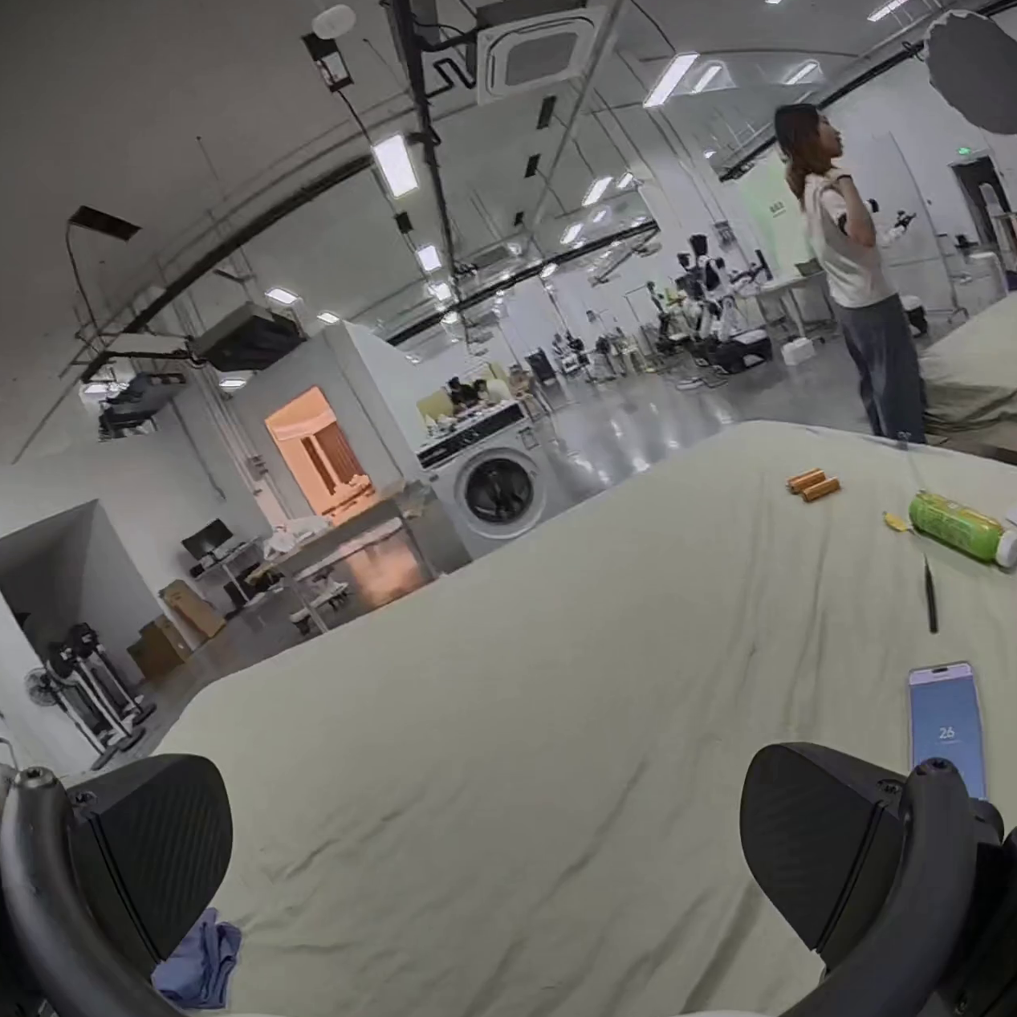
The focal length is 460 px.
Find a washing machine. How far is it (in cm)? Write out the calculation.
Location: (493, 477)
Edges: (444, 507), (548, 449)
Size in pixels = √((548 - 444)² + (507 - 449)²) = 119 px
Physical size ≈ 61.5 cm
Distance = focal length · physical size / size in pixels = 460 · 61.5 / 119 = 237.7 cm
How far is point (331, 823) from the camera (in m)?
0.53
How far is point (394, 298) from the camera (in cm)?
898.9
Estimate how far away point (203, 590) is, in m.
5.57
